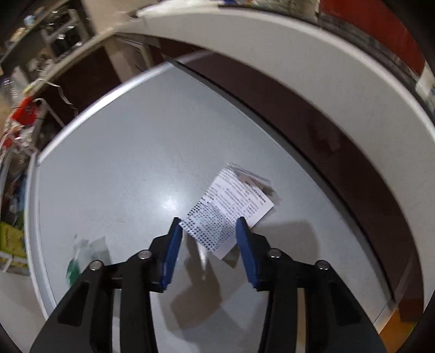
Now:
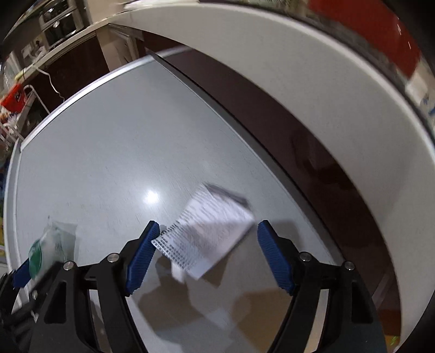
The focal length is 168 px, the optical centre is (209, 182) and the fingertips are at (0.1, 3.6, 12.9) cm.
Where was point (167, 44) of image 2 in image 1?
[186, 51]
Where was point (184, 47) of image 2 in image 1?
[204, 51]
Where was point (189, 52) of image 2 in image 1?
[210, 57]
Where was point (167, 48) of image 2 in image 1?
[185, 53]
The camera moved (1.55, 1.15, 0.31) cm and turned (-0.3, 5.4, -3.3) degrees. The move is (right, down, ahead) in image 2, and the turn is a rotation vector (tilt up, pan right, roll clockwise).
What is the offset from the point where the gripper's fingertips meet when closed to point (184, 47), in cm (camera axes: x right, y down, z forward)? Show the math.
In image 1: (204, 51)
Lens distortion: too large to triangulate
Depth by eye ~ 14.1 cm
Right of the camera ~ -2.8 cm
Down from the camera ~ -15.3 cm
From the fingertips = (right, down, depth) - fingertips = (-2.8, -15.3, 14.1) - (0.1, 3.6, 12.9) = (-2.9, -18.9, 1.2) cm
Between the fingers? no
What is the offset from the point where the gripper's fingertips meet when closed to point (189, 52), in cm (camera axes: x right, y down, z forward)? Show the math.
In image 1: (210, 57)
Lens distortion: too large to triangulate
Depth by eye ~ 14.2 cm
Right of the camera ~ -2.2 cm
Down from the camera ~ -14.3 cm
From the fingertips = (right, down, depth) - fingertips = (-2.2, -14.3, 14.2) - (0.1, 3.6, 12.9) = (-2.3, -17.9, 1.3) cm
Between the fingers? no
